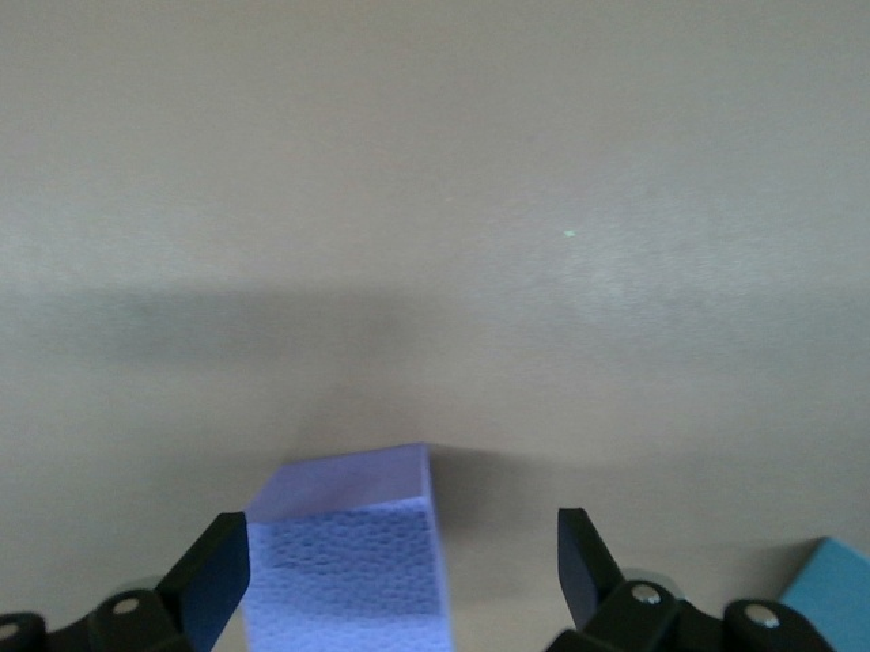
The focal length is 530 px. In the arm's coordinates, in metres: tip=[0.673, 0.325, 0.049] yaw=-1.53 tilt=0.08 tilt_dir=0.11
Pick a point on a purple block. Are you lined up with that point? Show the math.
Purple block: pixel (356, 550)
Where the gripper would land: (403, 519)
Gap right in the picture ≈ -0.013 m
Gap up in the picture ≈ -0.006 m
Picture right, in the arm's axes = (cos(yaw), sin(yaw)) = (cos(-1.53), sin(-1.53)) = (0.041, -0.999)
Picture up, in the arm's axes = (-sin(yaw), cos(yaw)) = (0.999, 0.041)
Move = gap right × picture right + gap up × picture up = -0.013 × (0.041, -0.999) + (-0.006) × (0.999, 0.041) = (-0.007, 0.013) m
Target = tip + move = (0.673, 0.325) + (-0.007, 0.013) = (0.666, 0.338) m
Length of the move = √((-0.007)² + 0.013²) = 0.015 m
Lined up (within 0.02 m)? 0.015 < 0.02, so yes
